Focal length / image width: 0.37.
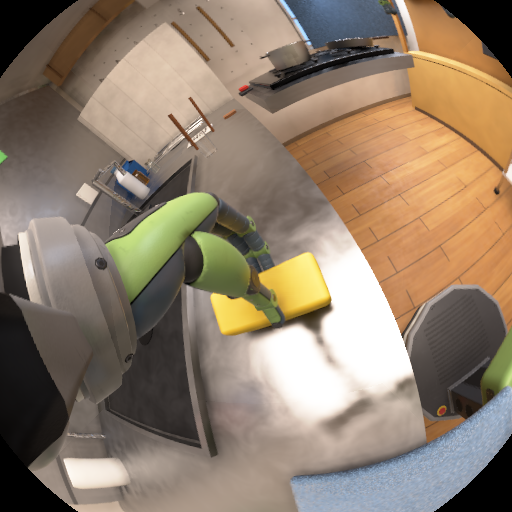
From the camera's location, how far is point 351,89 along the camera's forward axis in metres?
1.354

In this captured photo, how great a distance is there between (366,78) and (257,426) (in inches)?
111.16

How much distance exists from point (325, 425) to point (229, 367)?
0.482 feet

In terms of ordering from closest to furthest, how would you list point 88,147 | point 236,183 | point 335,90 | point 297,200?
point 297,200, point 236,183, point 88,147, point 335,90

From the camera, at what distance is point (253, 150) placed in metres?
0.438

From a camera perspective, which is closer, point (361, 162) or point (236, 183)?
point (236, 183)

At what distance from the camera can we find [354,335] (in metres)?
0.169

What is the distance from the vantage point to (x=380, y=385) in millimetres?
129

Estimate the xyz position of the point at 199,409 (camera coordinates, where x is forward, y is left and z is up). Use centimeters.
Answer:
(19.5, 8.0, -21.7)

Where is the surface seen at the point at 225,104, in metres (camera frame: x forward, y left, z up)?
(0.990, 0.210, 1.045)

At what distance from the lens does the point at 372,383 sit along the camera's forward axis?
0.135 m

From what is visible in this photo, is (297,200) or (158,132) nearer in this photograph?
(297,200)

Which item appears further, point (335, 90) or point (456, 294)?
point (335, 90)

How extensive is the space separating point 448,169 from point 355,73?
1183mm

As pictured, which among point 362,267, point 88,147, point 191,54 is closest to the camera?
point 362,267

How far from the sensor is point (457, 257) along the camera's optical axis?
0.669 m

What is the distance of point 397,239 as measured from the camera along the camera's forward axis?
950 mm

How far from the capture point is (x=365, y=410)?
0.123 metres

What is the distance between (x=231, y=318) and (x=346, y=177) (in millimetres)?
1559

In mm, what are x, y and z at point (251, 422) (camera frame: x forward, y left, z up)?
(173, 6, -212)

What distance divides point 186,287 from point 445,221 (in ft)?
4.878

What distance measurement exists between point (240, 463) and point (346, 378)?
19.5 cm

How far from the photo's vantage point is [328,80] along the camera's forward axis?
0.522m
